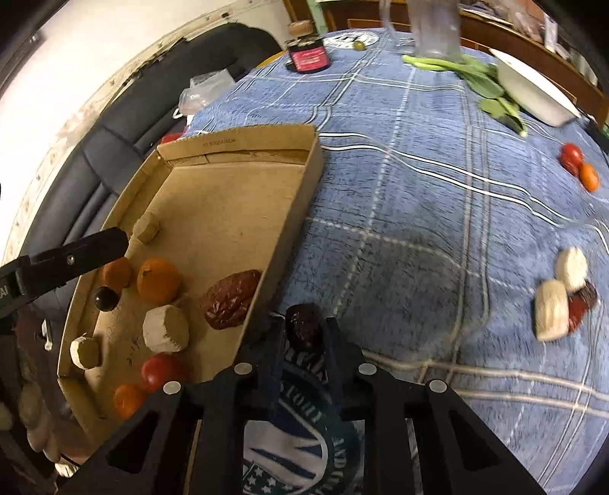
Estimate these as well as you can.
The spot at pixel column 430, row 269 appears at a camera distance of 12 centimetres.
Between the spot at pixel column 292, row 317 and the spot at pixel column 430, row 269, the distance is 8 centimetres.
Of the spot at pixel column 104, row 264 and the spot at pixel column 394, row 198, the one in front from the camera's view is the spot at pixel column 104, row 264.
